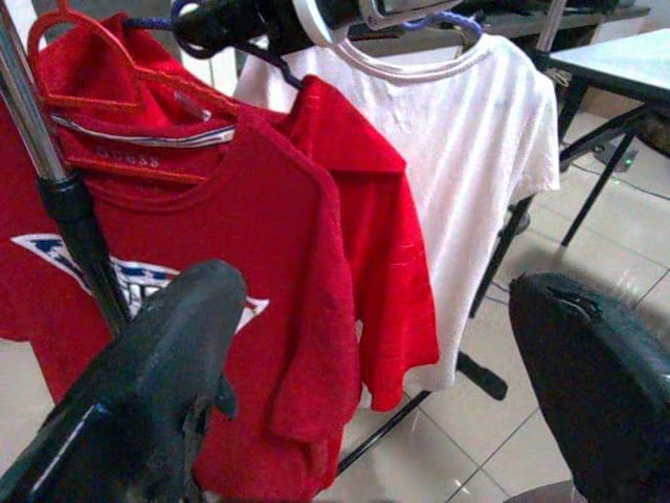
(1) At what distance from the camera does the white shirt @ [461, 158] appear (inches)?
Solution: 22 in.
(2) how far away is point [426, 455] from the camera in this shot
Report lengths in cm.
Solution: 93 cm.
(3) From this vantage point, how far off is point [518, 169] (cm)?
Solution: 56 cm.
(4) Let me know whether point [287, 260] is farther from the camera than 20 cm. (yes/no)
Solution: Yes.
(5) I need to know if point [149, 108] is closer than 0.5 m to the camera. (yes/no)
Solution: Yes.
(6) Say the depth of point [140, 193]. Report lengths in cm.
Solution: 32 cm.
